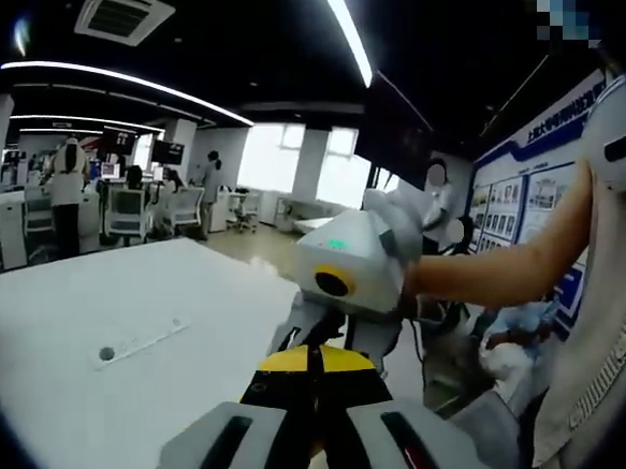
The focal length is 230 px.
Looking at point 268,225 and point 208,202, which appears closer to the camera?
point 208,202

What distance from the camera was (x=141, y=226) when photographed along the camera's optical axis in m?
1.957

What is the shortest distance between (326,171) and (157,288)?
4745 mm

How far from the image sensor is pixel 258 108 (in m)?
4.327

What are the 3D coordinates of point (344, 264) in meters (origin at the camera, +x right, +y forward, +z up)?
(0.017, 0.123, -0.016)

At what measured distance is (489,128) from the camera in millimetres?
2452

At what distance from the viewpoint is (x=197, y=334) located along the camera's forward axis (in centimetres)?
44.8

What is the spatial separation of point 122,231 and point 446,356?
10.570ft

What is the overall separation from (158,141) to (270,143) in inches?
120.74

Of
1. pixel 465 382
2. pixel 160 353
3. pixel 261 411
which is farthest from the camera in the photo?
pixel 465 382

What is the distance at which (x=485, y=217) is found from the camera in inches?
103.82

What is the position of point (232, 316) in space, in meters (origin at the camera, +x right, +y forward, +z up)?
(-0.221, 0.564, -0.222)

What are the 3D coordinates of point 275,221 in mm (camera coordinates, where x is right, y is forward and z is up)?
(-872, 5218, 301)

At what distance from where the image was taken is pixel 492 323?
991 millimetres

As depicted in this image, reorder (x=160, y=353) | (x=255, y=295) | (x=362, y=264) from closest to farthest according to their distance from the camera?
1. (x=362, y=264)
2. (x=160, y=353)
3. (x=255, y=295)

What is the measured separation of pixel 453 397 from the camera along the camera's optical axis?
0.949 meters

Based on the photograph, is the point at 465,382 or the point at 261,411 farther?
the point at 465,382

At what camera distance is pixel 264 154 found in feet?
17.558

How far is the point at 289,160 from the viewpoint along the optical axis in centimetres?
519.5

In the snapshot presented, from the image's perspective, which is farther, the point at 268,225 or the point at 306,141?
the point at 268,225

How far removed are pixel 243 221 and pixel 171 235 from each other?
1.961 metres

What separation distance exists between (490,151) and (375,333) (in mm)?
4122
